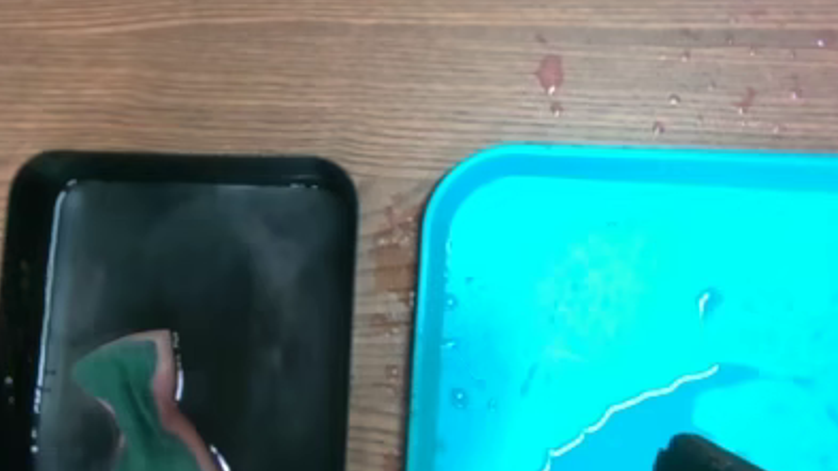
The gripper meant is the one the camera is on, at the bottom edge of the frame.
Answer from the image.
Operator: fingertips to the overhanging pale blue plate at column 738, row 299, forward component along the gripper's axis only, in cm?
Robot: Looks like 22.2 centimetres.
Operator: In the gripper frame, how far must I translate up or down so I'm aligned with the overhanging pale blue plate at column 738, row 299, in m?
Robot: The up/down offset of the overhanging pale blue plate at column 738, row 299 from the tool axis, in the gripper frame, is 0.116 metres down.
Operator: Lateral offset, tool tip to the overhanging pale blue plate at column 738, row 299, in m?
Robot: For the overhanging pale blue plate at column 738, row 299: 0.211 metres right.
